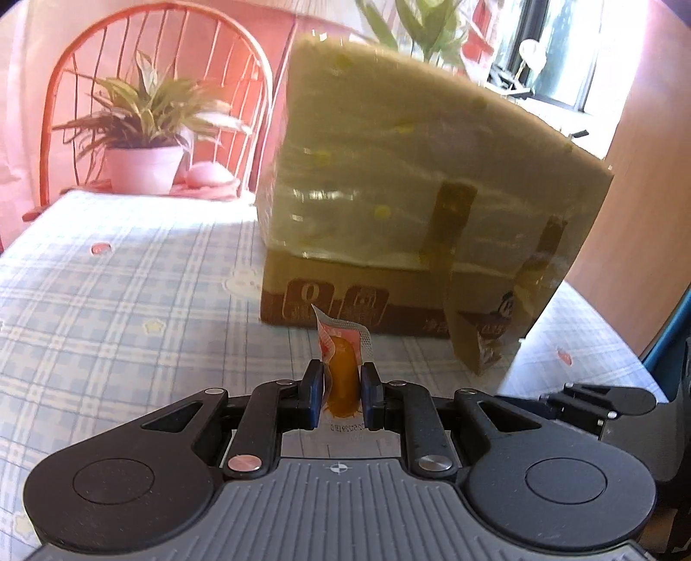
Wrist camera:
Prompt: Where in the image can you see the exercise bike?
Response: not in frame

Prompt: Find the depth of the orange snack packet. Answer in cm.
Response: 13.6

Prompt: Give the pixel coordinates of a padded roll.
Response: padded roll not found

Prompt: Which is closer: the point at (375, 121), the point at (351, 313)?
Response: point at (375, 121)

